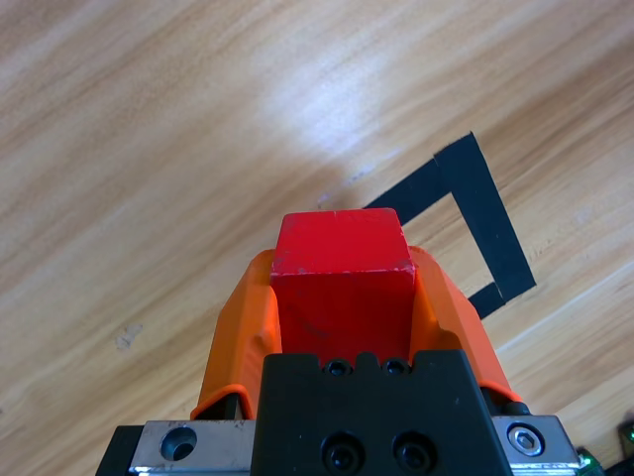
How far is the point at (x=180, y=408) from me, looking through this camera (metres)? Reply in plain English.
Relative to the camera, the point at (x=180, y=408) sits at a depth of 0.201 metres.
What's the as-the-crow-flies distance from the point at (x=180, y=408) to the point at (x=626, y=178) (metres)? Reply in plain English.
Taking depth into account, the point at (x=180, y=408) and the point at (x=626, y=178) are 0.258 metres apart.
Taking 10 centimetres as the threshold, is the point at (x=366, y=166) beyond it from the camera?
Yes.
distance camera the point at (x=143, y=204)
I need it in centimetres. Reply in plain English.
From the viewpoint of this photo, the point at (x=143, y=204) is 15.4 centimetres away.
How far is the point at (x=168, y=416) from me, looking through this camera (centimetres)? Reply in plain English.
The camera is separated from the point at (x=168, y=416) by 20.2 centimetres.
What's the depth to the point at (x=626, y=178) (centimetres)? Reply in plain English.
The range from the camera to the point at (x=626, y=178) is 19.7 centimetres.
